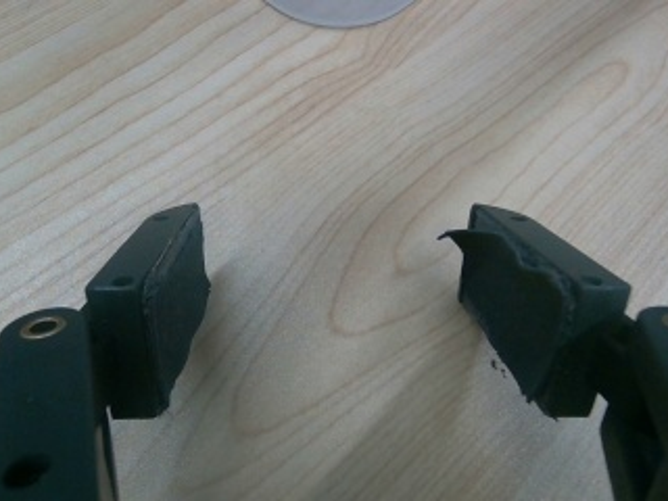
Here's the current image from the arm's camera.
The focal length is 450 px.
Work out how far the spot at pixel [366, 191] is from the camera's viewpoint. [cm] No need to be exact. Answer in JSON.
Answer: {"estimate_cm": 12}
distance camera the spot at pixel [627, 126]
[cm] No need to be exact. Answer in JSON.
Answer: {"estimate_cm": 14}
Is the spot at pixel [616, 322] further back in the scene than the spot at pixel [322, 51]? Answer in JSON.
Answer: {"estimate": false}
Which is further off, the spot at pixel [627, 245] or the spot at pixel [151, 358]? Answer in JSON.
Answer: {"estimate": "spot at pixel [627, 245]"}
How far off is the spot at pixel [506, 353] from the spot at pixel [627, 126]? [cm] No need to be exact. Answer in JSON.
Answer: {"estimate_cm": 9}
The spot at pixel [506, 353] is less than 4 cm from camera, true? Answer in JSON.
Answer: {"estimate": false}
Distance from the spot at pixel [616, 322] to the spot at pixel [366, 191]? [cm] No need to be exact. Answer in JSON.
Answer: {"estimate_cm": 7}
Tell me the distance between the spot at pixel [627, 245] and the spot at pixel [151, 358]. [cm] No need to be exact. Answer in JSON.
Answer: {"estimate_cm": 12}
